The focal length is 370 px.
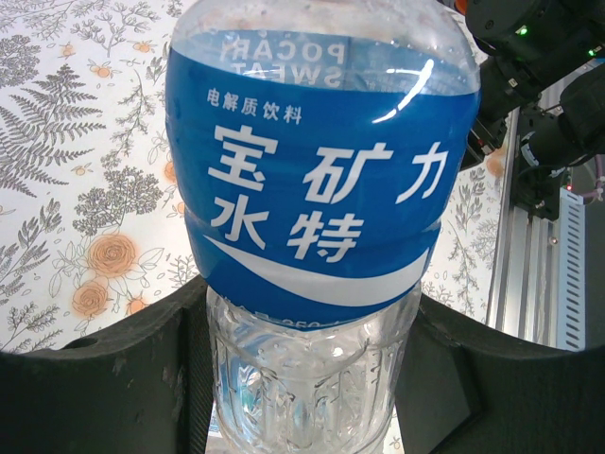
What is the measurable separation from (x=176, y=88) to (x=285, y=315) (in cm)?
4.7

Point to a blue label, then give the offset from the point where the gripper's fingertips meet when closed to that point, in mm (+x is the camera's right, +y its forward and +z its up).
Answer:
[317,189], offset (2, -91, 25)

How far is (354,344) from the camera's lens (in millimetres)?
91

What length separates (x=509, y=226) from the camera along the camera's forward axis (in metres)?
0.47

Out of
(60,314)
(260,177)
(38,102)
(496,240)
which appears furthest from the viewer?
(496,240)

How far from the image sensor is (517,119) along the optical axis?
0.55 metres

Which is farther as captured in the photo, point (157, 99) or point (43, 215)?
point (157, 99)

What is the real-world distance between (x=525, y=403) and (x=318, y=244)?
3.8 centimetres

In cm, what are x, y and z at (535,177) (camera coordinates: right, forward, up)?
(32.4, 50.2, 6.9)

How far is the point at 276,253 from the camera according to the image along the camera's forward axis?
0.07 meters

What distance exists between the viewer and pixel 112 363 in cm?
6.1

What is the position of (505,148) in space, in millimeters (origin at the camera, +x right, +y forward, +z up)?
(297, 529, 115)

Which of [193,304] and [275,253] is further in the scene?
[193,304]

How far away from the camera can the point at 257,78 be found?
0.176 ft

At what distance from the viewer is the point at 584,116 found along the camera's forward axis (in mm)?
427

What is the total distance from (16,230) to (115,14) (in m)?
0.28

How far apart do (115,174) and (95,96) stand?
0.10 meters

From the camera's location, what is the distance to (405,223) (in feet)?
0.22
